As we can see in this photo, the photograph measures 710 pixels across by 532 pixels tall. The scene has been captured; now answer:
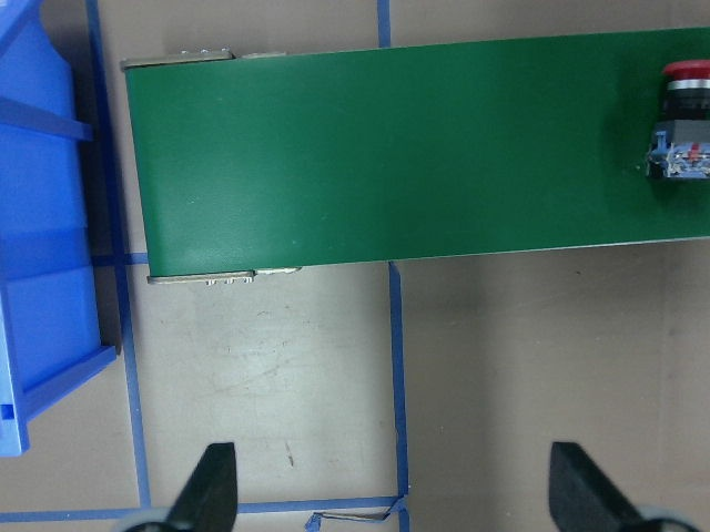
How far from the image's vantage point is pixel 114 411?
0.477 meters

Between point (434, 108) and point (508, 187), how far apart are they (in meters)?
0.080

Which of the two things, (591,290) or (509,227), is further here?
(591,290)

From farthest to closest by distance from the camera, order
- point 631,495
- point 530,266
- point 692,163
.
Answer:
point 631,495, point 530,266, point 692,163

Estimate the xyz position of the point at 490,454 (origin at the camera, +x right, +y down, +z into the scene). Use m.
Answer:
(0.119, 0.178, 0.486)

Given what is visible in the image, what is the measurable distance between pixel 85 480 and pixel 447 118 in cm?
46.1

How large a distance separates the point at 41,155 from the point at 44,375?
162 mm

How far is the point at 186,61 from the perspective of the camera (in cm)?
37.4

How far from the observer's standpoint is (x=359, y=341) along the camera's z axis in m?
0.469

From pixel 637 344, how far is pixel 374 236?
272 millimetres

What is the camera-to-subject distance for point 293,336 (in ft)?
1.534

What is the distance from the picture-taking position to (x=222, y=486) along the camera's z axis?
0.414ft

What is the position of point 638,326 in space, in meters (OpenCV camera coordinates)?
(0.248, 0.055, 0.468)

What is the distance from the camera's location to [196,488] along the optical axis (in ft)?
0.386

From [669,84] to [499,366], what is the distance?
10.31 inches

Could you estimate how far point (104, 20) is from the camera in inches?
16.68

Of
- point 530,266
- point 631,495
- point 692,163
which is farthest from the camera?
point 631,495

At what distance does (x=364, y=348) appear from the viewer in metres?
0.470

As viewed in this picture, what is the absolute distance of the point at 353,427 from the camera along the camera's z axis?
1.577 feet

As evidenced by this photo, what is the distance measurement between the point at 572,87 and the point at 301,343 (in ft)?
0.996

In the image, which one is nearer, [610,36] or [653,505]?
[610,36]

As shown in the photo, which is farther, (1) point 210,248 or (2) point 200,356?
(2) point 200,356

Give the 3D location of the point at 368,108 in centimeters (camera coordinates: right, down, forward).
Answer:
(0.3, -11.6, 37.9)
